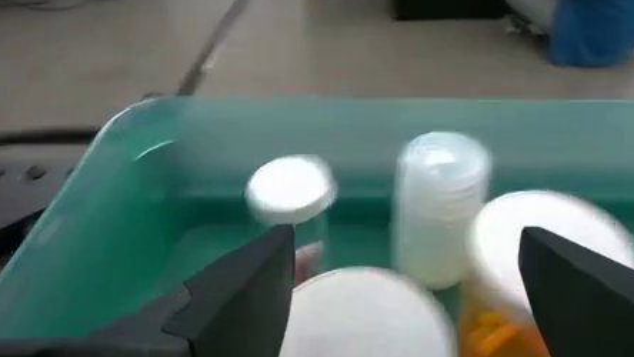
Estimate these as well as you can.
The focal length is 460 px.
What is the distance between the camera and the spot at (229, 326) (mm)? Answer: Around 70 mm
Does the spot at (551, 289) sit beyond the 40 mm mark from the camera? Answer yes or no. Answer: Yes
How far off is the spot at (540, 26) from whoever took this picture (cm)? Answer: Around 187.9 cm
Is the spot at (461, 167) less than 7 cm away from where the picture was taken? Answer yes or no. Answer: No
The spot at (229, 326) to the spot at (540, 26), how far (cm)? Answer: Around 216.5 cm
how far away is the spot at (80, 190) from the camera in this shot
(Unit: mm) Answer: Around 165 mm
